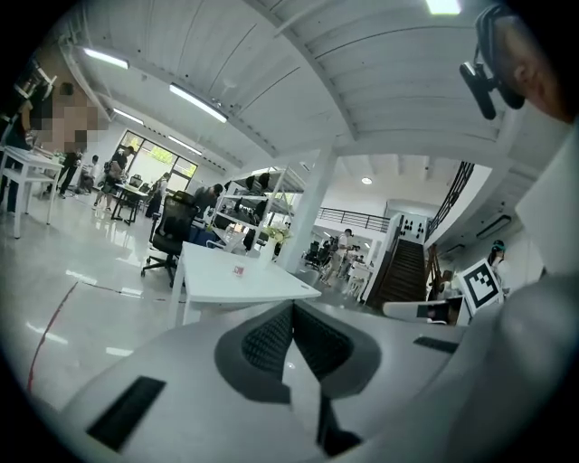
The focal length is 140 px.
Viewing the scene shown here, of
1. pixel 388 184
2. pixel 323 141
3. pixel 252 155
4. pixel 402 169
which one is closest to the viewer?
pixel 323 141

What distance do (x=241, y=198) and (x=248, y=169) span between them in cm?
223.8

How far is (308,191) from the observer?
73.97 inches

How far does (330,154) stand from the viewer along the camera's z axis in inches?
73.08

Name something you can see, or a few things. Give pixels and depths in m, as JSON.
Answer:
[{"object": "table", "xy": [250, 282], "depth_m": 0.633}, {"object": "container", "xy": [238, 269], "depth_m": 0.587}]

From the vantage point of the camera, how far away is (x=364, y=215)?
21.951ft

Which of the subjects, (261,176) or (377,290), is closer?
(261,176)

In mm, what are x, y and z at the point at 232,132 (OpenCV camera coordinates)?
(-1328, -2366, 2618)

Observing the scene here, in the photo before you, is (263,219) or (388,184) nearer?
(263,219)

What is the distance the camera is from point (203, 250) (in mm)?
784

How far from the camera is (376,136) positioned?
143.4cm

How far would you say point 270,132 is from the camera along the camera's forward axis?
2.343 meters

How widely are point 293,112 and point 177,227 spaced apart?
2421 mm

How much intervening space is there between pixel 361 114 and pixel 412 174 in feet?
20.530

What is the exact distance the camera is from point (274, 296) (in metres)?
0.592

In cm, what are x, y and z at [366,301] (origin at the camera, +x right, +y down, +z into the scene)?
(165.9, 147.3, 253.7)

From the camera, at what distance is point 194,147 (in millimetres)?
3232

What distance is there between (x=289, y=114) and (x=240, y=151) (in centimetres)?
223.5
